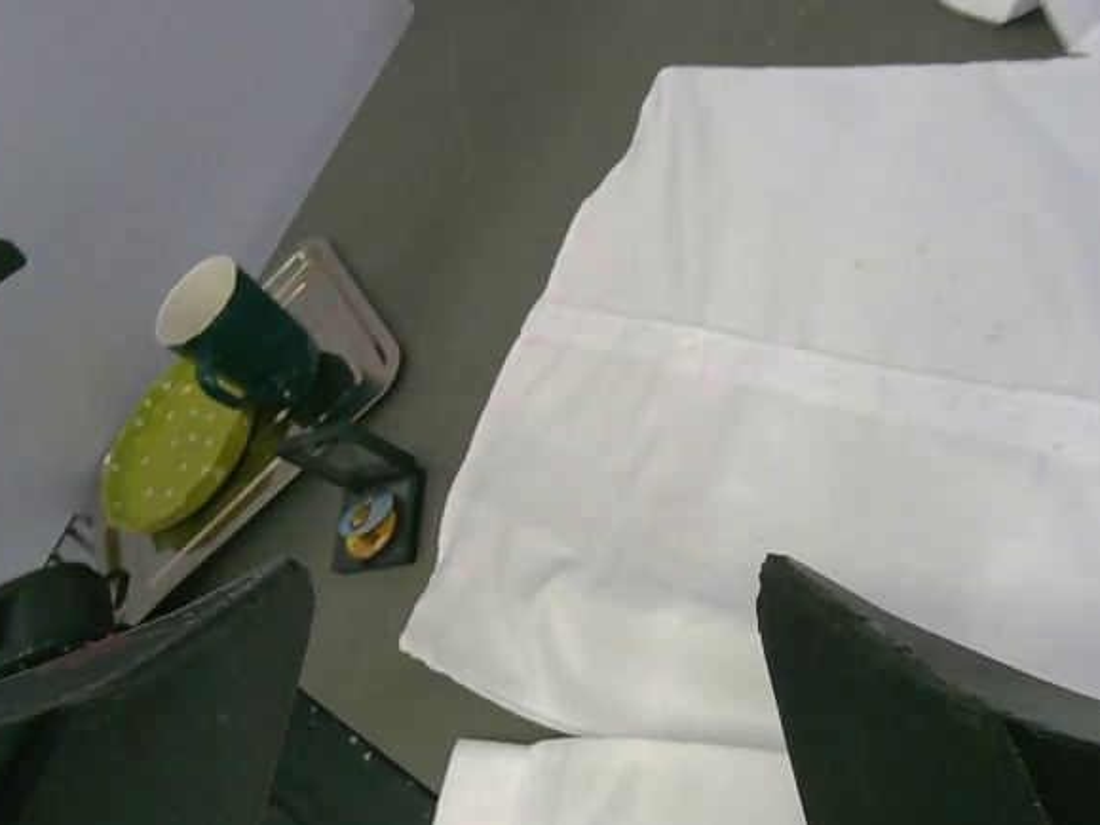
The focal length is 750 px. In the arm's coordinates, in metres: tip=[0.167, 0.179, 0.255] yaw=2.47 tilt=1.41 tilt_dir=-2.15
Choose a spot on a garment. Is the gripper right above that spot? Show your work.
Garment: at (855, 381)
Going straight down, the gripper lands at: (807, 737)
Gap right in the image: about 0.056 m
Gap up in the image: about 0.174 m
Image right, in the arm's axes = (cos(yaw), sin(yaw)) = (cos(2.47), sin(2.47)) = (-0.783, 0.622)
Image up, in the arm's axes = (-sin(yaw), cos(yaw)) = (-0.622, -0.783)
Move = gap right * image right + gap up * image up = 0.056 * (-0.783, 0.622) + 0.174 * (-0.622, -0.783) = (-0.152, -0.101) m
New position = tip + move = (0.167, 0.179) + (-0.152, -0.101) = (0.015, 0.078) m
Distance to move = sqrt((-0.152)^2 + (-0.101)^2) = 0.182 m
Lined up (within 0.02 m)? 0.182 >= 0.02, so no
